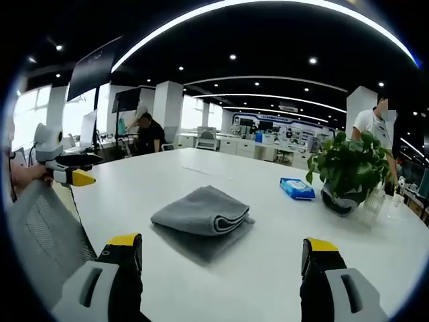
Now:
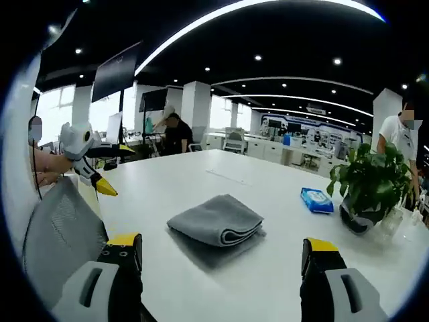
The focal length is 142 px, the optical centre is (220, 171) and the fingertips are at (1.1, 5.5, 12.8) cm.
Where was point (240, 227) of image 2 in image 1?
[230, 214]
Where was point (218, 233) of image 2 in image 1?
[210, 220]
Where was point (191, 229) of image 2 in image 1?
[179, 221]
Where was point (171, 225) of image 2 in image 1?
[156, 221]
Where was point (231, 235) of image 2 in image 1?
[223, 222]
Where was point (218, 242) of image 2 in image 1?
[212, 230]
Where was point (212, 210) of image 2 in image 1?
[196, 202]
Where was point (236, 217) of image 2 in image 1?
[225, 205]
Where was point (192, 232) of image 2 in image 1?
[181, 224]
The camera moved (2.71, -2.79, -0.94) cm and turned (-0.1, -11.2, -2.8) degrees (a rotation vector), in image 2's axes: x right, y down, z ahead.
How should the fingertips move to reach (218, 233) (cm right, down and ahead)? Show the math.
In image 1: (210, 220)
Lens distortion: small
Without the rotation = (210, 220) rotated by (0.1, 11.2, 2.8) degrees = (235, 220)
Disparity in x = 235 - 218 = 17 px
Pixels from centre = 235 - 220 = 15 px
Depth = (focal length * move right - pixels from centre * move ahead) / disparity = (142 * 2.71 - 15 * (-0.94)) / 17 = (384.82 - (-14.1)) / 17 = 398.92 / 17 = 23.5 cm
Right of the camera: about -0.3 cm
Down from the camera: about 11.0 cm
Offset = (right, down, depth) - fingertips = (-0.3, 11.0, 23.5) - (1.1, 5.5, 12.8) = (-1.4, 5.5, 10.7) cm
Would closing now pinch that exact spot? no
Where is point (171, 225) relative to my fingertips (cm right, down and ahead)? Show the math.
In image 1: (156, 221)
Lens distortion: too large to triangulate
Estimated depth: about 31.6 cm
Right of the camera: about -11.9 cm
Down from the camera: about 13.5 cm
Offset = (right, down, depth) - fingertips = (-11.9, 13.5, 31.6) - (1.1, 5.5, 12.8) = (-13.0, 8.0, 18.8) cm
Would closing now pinch that exact spot? no
